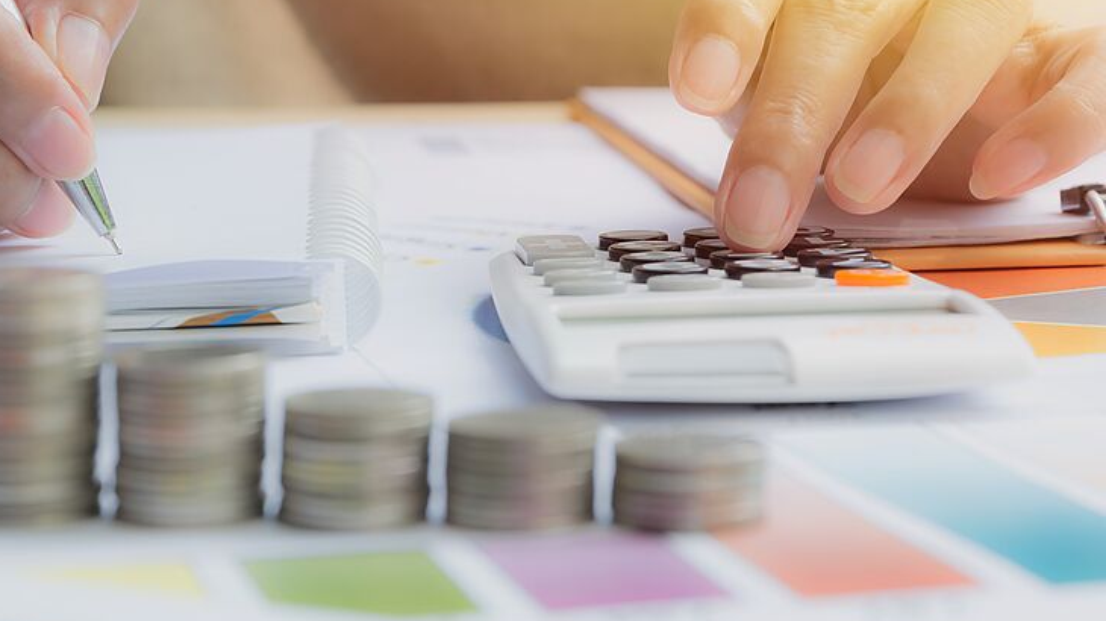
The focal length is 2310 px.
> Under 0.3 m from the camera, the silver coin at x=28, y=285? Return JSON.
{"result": false}
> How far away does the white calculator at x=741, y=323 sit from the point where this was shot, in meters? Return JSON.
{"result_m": 0.475}
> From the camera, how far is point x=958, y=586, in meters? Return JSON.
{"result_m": 0.371}
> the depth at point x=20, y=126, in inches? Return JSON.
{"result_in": 21.5}
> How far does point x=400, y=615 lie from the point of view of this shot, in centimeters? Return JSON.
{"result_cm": 35.8}
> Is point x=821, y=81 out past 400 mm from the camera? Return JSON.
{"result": true}
